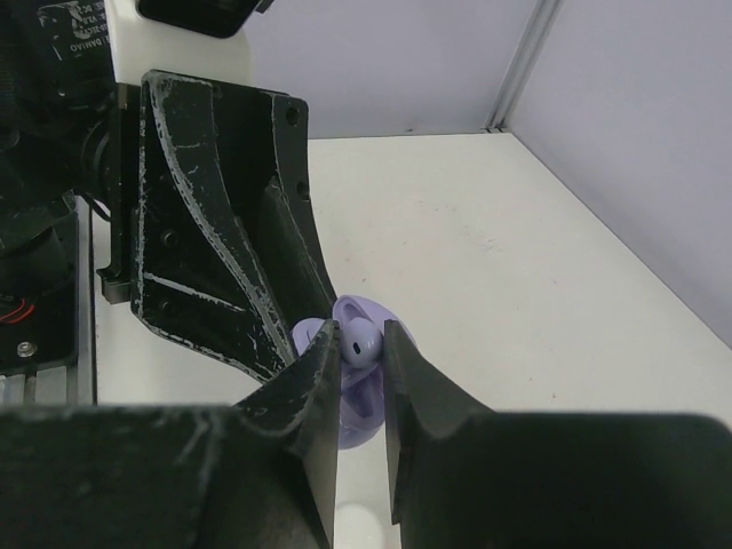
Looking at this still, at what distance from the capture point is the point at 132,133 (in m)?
0.170

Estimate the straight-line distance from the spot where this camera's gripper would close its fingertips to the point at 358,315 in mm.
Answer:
13

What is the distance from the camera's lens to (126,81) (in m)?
0.165

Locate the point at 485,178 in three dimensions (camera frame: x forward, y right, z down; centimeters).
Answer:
(71.8, 19.0, -15.9)

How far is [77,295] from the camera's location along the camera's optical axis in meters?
0.418

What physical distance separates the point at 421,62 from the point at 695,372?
0.613 metres

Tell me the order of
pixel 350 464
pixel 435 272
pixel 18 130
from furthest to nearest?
1. pixel 435 272
2. pixel 350 464
3. pixel 18 130

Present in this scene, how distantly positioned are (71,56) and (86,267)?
12.06 inches

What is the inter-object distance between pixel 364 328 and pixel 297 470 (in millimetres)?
95

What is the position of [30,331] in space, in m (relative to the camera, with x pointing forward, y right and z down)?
(0.383, -0.294, 0.047)

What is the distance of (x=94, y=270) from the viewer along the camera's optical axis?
0.448 m

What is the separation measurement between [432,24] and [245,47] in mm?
628

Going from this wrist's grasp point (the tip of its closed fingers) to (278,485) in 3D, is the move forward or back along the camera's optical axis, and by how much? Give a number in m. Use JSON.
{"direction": "back", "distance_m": 0.100}

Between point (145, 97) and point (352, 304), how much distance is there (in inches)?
4.06

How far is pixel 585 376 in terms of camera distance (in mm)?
484

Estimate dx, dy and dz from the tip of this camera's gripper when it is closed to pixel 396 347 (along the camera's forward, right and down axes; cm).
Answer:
(-3.3, 0.9, 0.1)

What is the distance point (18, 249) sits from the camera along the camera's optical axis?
1.180ft

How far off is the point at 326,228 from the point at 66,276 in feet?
0.921

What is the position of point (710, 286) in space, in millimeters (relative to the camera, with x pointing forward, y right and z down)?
(594, 463, 12)

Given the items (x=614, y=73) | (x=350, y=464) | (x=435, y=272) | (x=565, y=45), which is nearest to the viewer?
(x=350, y=464)

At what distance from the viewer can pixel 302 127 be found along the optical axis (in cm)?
20.1

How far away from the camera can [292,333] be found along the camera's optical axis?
164 millimetres

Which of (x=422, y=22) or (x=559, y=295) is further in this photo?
(x=422, y=22)

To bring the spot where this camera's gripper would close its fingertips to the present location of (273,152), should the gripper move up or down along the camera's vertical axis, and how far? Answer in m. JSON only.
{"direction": "up", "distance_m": 0.070}

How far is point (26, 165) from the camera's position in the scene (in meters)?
0.243

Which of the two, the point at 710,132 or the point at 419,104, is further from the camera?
the point at 419,104

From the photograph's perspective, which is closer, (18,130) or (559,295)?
(18,130)
